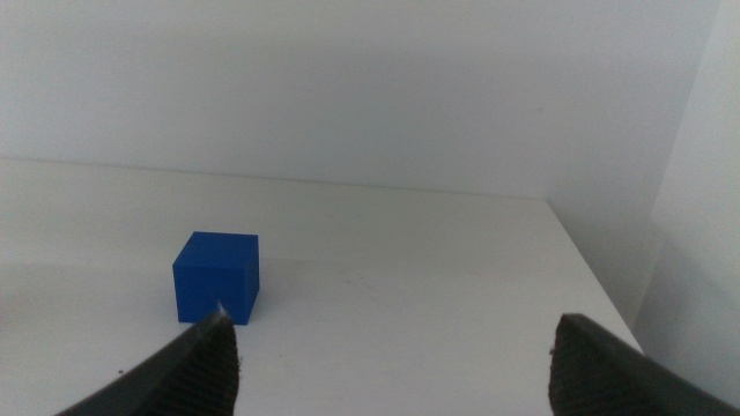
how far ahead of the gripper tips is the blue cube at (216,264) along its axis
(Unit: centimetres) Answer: 23.3 cm.
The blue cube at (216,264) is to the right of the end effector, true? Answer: No.
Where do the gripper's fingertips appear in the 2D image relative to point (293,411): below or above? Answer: Above.
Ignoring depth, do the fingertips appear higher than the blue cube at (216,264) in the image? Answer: No.
